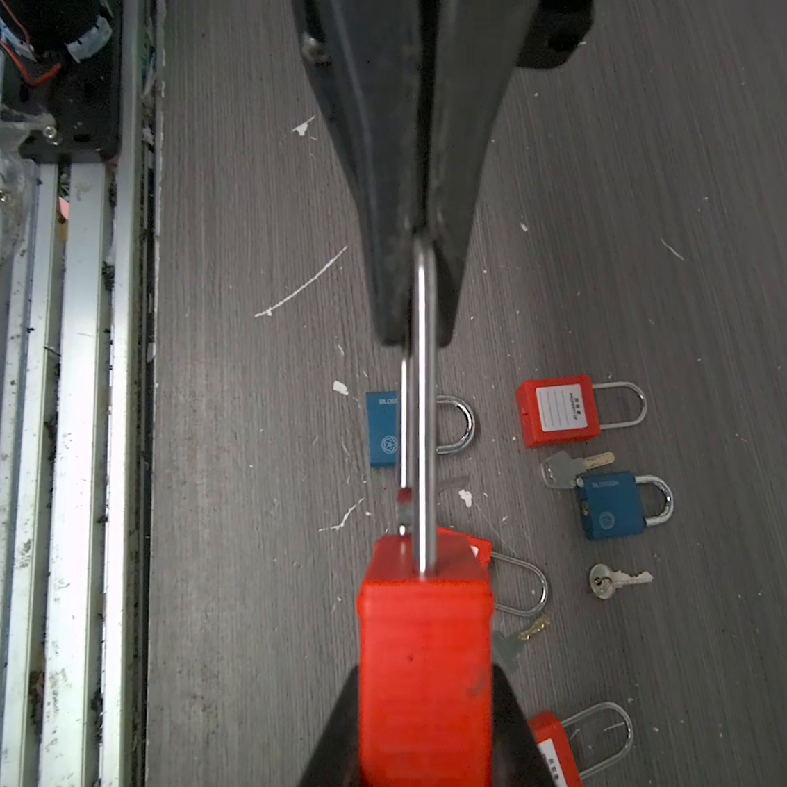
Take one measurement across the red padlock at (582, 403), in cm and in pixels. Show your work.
Actual size ≈ 3.9 cm
Opposite edges: (579, 376), (586, 439)
Size in the image = √((586 − 579)² + (439 − 376)²) = 63 px
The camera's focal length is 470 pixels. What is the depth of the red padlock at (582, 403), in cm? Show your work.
Depth = focal length × actual size ÷ size in the image = 470 × 3.9 ÷ 63 = 29.1 cm
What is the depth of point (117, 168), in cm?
32.7
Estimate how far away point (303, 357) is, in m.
0.311
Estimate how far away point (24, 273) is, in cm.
29.9
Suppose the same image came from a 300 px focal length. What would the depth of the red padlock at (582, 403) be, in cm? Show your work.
Depth = focal length × actual size ÷ size in the image = 300 × 3.9 ÷ 63 = 18.6 cm
